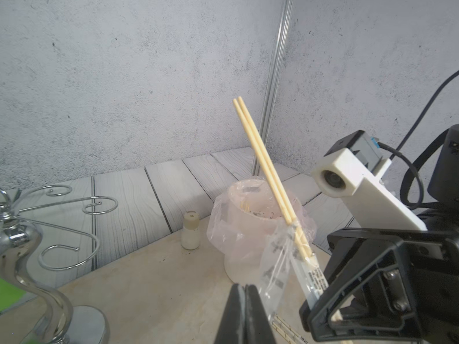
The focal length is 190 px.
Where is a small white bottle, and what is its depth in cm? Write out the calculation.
Location: (190, 231)
Endpoints: (190, 210), (190, 249)
Size in pixels = 249 - 210 = 39 px
Actual size ≈ 11.9 cm
Depth = focal length * actual size / size in pixels = 190 * 11.9 / 39 = 58.0 cm
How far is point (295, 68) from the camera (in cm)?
72.7
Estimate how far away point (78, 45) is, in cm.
35.8
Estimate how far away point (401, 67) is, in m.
0.534
